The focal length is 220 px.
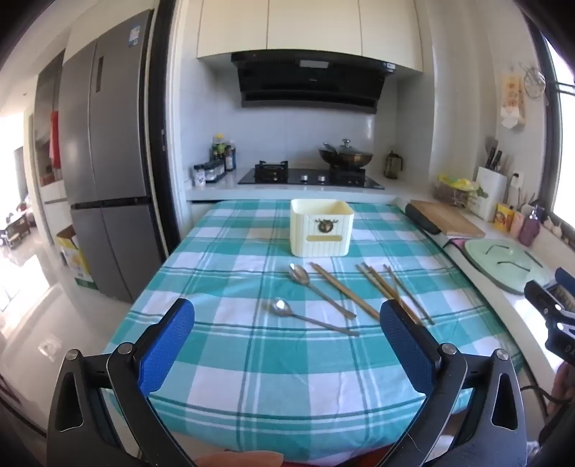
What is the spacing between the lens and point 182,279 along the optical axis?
0.498 metres

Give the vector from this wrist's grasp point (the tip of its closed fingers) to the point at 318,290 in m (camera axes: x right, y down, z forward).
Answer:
(0.074, 0.083, 0.348)

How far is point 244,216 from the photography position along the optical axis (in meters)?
0.849

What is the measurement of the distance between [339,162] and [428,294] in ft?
2.816

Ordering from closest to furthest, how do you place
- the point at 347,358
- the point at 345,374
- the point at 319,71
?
1. the point at 345,374
2. the point at 347,358
3. the point at 319,71

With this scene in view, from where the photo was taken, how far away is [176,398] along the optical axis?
236 millimetres

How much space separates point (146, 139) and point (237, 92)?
77.0 centimetres

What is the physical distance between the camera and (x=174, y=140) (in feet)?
2.688

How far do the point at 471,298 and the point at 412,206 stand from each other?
20.41 inches

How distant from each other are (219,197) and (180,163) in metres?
0.250

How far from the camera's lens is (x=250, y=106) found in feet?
4.276

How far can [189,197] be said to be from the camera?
1.003 meters

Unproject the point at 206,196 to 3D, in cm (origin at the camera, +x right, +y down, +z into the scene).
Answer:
(-37.7, -19.8, 100.2)

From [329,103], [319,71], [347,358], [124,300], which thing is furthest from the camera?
[124,300]

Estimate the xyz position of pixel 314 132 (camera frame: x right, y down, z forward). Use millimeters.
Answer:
(197, -717, 1378)

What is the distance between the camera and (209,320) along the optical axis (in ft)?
1.292

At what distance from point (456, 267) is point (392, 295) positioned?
11.50 inches

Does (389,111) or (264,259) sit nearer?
(264,259)

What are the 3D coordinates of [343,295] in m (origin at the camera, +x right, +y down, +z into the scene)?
(0.126, 0.126, 0.466)

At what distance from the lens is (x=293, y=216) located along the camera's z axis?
22.79 inches

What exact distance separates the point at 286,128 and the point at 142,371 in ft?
5.034

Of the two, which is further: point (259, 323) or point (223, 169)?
point (223, 169)

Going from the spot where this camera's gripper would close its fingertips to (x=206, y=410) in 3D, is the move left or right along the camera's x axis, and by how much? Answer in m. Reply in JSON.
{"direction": "left", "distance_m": 0.111}

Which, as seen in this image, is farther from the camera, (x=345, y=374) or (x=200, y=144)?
(x=200, y=144)

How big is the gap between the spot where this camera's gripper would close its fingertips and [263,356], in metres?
0.257

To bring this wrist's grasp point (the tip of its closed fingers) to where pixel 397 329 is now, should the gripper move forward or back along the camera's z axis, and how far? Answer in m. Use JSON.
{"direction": "back", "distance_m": 0.044}

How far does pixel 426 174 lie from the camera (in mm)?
1014
